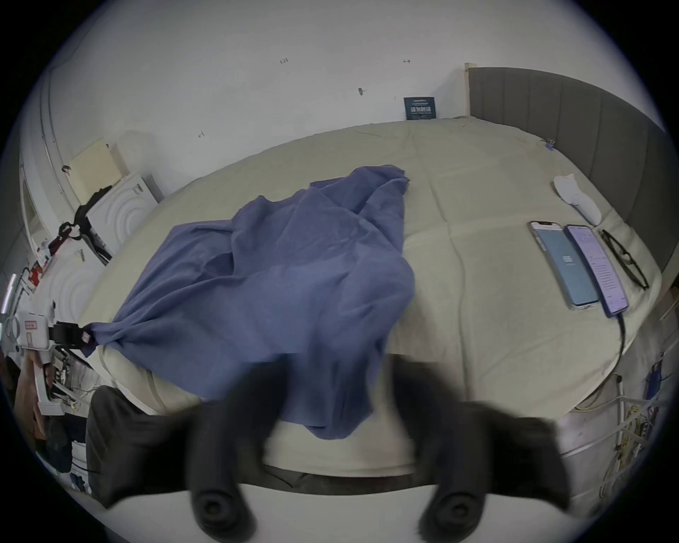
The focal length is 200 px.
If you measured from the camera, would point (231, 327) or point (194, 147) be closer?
Point (231, 327)
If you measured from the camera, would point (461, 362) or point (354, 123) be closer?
Point (461, 362)
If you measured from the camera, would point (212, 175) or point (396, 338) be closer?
Point (396, 338)
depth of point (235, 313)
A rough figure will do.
About 0.22 m
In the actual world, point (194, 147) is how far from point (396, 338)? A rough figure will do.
About 1.48 m
